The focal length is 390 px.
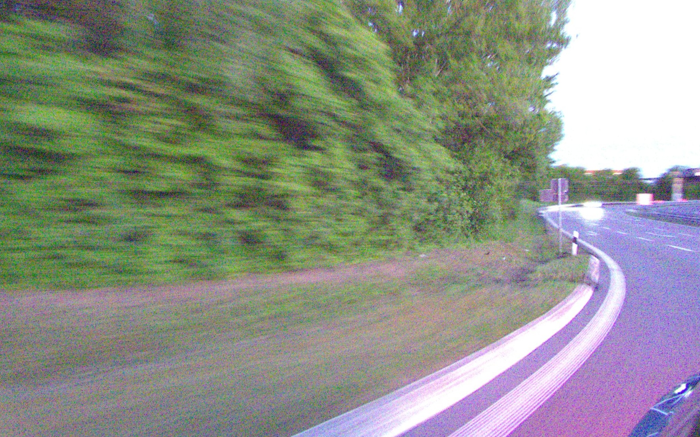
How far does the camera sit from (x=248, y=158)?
7177 mm

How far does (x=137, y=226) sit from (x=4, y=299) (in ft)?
5.79

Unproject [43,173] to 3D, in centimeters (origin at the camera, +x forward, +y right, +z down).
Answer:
(572, -447, -63)

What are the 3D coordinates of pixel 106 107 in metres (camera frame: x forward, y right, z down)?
(6.08, -3.78, -1.67)

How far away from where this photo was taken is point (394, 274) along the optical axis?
8.94m

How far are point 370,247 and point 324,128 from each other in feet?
10.8

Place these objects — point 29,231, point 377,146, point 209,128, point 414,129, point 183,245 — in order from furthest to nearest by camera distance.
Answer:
point 377,146, point 414,129, point 209,128, point 183,245, point 29,231

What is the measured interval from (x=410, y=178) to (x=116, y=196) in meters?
6.95

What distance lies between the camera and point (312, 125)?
7448 mm

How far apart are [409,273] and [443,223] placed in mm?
4689

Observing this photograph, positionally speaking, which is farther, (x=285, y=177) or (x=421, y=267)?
(x=421, y=267)

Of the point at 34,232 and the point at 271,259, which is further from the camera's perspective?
the point at 271,259

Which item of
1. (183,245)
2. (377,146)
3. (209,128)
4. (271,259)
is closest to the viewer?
(183,245)

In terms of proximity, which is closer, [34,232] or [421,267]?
[34,232]

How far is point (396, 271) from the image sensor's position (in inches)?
358

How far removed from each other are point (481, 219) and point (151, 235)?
14.7 meters

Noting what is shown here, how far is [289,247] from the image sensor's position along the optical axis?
24.7 ft

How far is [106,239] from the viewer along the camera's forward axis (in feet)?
19.2

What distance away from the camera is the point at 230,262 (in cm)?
682

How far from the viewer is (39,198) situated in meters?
5.28

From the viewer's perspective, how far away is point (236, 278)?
700cm

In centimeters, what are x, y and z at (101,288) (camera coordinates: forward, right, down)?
(571, -362, 98)

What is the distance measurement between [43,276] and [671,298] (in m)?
10.5
